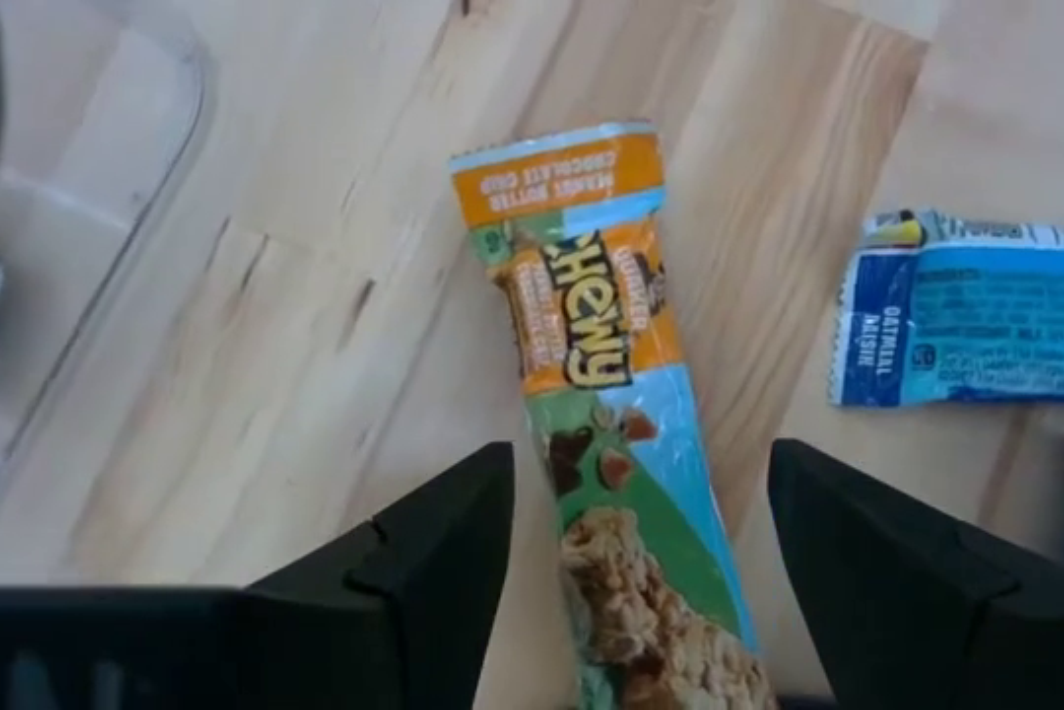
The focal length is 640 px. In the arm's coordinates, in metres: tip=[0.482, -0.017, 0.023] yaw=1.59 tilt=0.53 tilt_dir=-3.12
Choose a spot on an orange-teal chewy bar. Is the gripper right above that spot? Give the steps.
Orange-teal chewy bar: pixel (594, 385)
Where the gripper would land: (641, 473)
Offset right in the picture ≈ -0.009 m
Offset up in the picture ≈ 0.016 m
Picture right, in the arm's axes = (cos(yaw), sin(yaw)) = (cos(1.59), sin(1.59)) = (-0.019, 1.000)
Picture up, in the arm's axes = (-sin(yaw), cos(yaw)) = (-1.000, -0.019)
Move = offset right · picture right + offset up · picture up = -0.009 · (-0.019, 1.000) + 0.016 · (-1.000, -0.019) = (-0.016, -0.009) m
Goal = tip + move = (0.482, -0.017) + (-0.016, -0.009) = (0.466, -0.026) m
Distance to move = √((-0.016)² + (-0.009)²) = 0.018 m
Lined up (within 0.02 m)? 0.018 < 0.02, so yes
